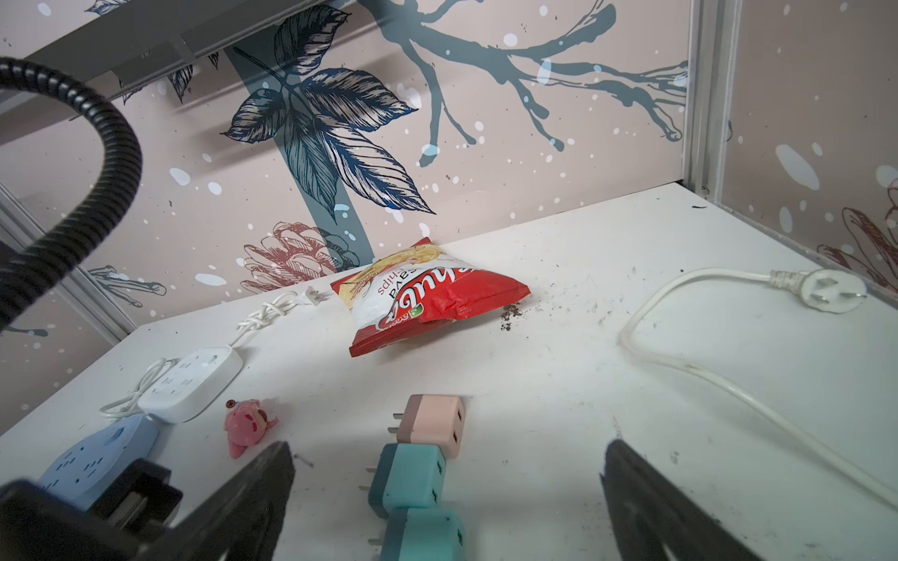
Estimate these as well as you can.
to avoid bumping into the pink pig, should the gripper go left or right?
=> Right.
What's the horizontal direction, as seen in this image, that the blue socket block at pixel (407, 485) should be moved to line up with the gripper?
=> Right.
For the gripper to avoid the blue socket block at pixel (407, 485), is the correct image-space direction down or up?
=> Up.
